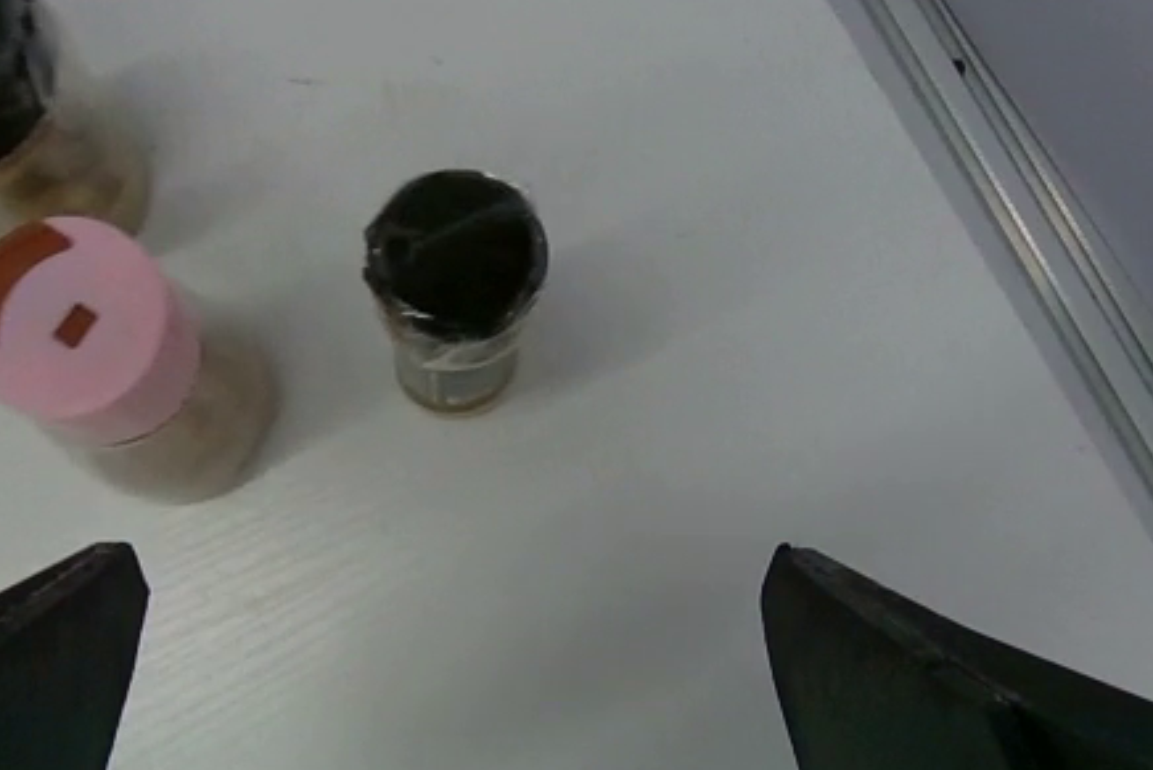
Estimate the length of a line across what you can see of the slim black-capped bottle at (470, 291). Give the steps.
Physical span: about 3.8 cm
Endpoints: (371, 291), (540, 291)
Span in the image = 540 - 371 = 169 px
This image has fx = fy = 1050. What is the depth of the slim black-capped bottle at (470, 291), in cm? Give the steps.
Depth = focal length * physical span / span in the image = 1050 * 3.8 / 169 = 23.6 cm
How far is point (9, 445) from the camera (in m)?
0.325
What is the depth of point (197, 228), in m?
0.339
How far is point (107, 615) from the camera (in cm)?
13.5
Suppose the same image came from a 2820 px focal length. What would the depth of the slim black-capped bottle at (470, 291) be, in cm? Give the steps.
Depth = focal length * physical span / span in the image = 2820 * 3.8 / 169 = 63.4 cm
